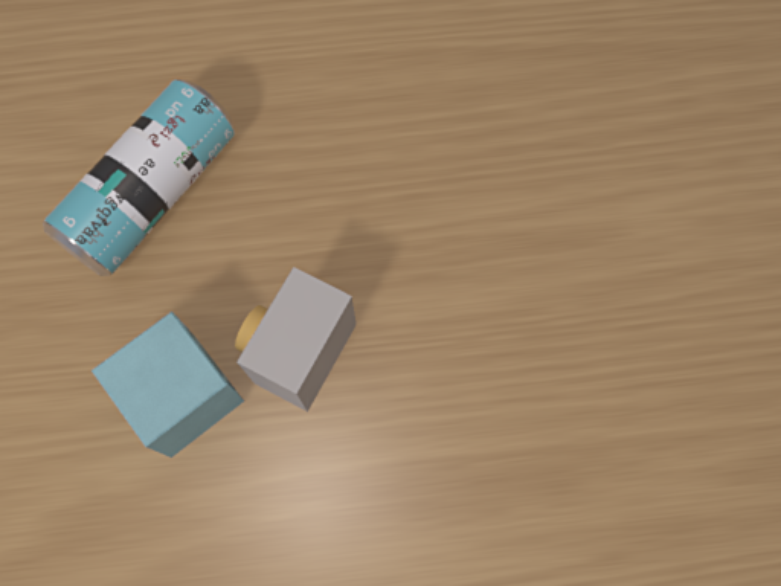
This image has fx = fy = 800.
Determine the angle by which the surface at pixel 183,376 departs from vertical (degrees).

roughly 90 degrees

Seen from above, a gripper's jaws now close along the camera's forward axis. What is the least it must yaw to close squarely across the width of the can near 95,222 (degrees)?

roughly 54 degrees

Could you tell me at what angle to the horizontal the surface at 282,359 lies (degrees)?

roughly 0 degrees

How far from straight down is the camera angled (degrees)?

roughly 18 degrees

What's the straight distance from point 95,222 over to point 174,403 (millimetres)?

roughly 128 mm

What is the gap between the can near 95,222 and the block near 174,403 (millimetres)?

roughly 59 mm

